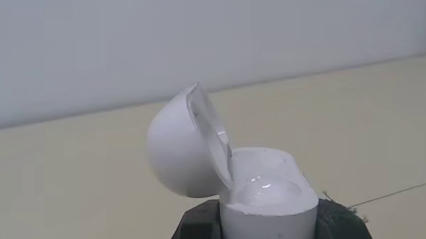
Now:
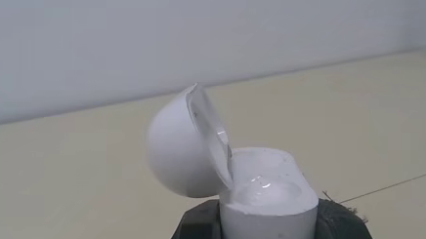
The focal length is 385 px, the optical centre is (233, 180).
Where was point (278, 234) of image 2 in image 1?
moved
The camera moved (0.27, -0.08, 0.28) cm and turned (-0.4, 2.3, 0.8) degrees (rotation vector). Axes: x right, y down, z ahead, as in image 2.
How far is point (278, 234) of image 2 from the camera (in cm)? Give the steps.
Same point in image 1: it moved, so can't triangulate
Depth: about 7.5 cm
